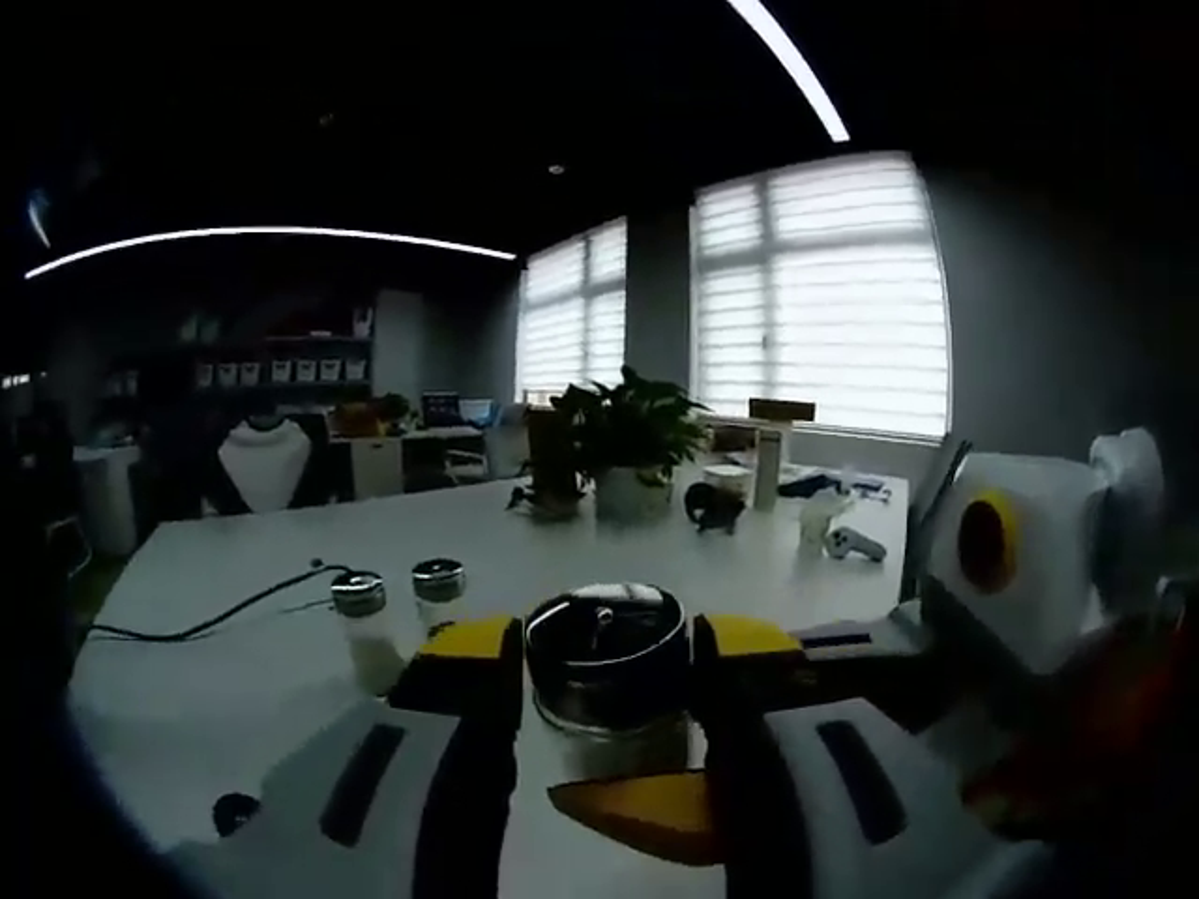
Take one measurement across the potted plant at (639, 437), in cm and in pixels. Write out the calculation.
Actual size ≈ 32.3 cm
Endpoints: (619, 384), (666, 508)
Size in pixels = √((666 − 619)² + (508 − 384)²) = 133 px
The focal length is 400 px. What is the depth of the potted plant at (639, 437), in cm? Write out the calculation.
Depth = focal length × actual size / size in pixels = 400 × 32.3 / 133 = 97.1 cm
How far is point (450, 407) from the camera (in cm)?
321.4
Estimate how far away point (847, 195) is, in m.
1.73
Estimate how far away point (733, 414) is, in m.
2.51
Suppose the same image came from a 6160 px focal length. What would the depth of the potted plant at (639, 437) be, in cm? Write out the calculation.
Depth = focal length × actual size / size in pixels = 6160 × 32.3 / 133 = 1496.0 cm
